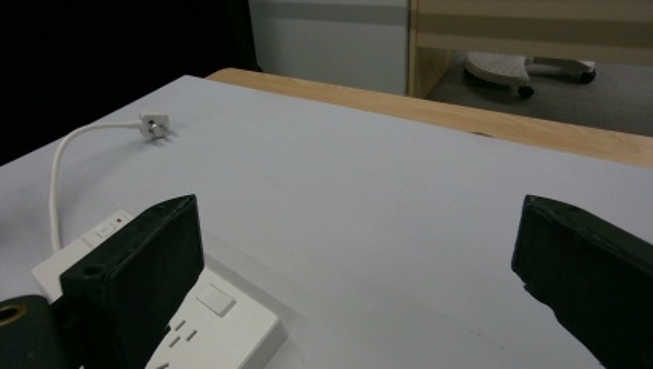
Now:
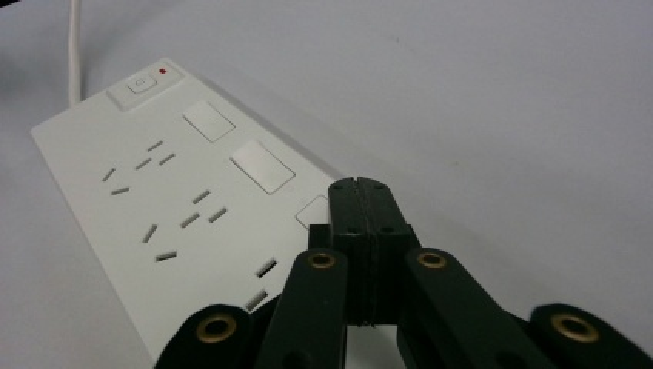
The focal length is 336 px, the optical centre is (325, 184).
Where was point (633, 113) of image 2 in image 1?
[386, 212]
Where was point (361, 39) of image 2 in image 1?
[248, 179]
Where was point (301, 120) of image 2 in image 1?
[208, 239]
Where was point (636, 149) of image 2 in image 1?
[382, 233]
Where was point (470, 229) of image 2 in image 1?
[295, 290]
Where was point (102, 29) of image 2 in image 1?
[70, 187]
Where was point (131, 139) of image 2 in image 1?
hidden
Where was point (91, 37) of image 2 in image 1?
[62, 194]
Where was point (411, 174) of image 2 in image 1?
[269, 264]
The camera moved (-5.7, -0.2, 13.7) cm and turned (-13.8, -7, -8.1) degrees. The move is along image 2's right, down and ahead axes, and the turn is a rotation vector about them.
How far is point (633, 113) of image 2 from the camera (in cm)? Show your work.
In image 1: (386, 212)
Lens distortion: small
Corrected for the turn = (386, 212) rotated by (13.8, 7, 8.1) degrees = (431, 142)
Shift in x = 431 − 633 = -202 px
Pixels from centre = 431 − 325 = 106 px
Depth = (focal length × move right − pixels from centre × move ahead) ÷ shift = (336 × (-5.7) − 106 × 13.7) ÷ (-202) = (-1915.2 − 1452.2) ÷ (-202) = -3367.4 ÷ (-202) = 16.7 cm
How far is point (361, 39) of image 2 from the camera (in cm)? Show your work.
In image 1: (248, 179)
Lens distortion: small
Corrected for the turn = (248, 179) rotated by (13.8, 7, 8.1) degrees = (296, 89)
Shift in x = 296 − 361 = -65 px
Pixels from centre = 296 − 325 = -29 px
Depth = (focal length × move right − pixels from centre × move ahead) ÷ shift = (336 × (-5.7) − (-29) × 13.7) ÷ (-65) = (-1915.2 − (-397.3)) ÷ (-65) = -1517.9 ÷ (-65) = 23.4 cm
